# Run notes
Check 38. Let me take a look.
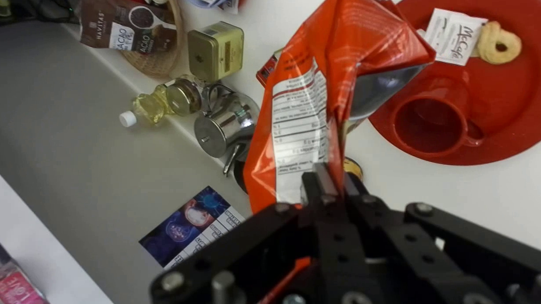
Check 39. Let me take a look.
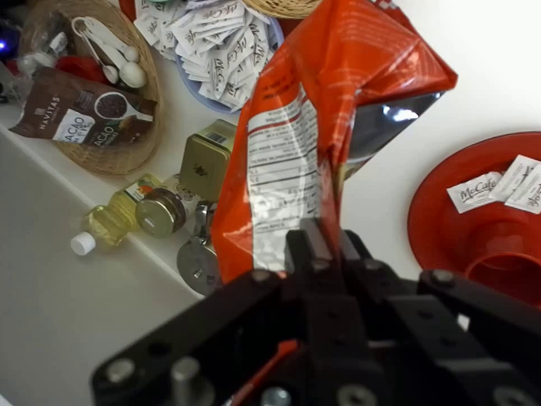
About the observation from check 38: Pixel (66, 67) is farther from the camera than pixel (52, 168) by 0.16 meters.
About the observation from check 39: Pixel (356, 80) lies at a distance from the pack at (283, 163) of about 0.04 meters.
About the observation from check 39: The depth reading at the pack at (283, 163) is 0.17 meters.
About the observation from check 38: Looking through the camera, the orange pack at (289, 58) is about 0.18 meters away.
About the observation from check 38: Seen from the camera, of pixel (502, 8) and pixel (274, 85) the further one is pixel (502, 8).
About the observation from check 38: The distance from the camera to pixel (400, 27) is 0.16 meters.
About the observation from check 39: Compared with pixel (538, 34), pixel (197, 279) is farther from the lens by 0.16 meters.
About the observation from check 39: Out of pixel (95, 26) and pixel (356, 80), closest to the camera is pixel (356, 80).
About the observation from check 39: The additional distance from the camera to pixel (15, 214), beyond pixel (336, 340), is 0.55 meters.
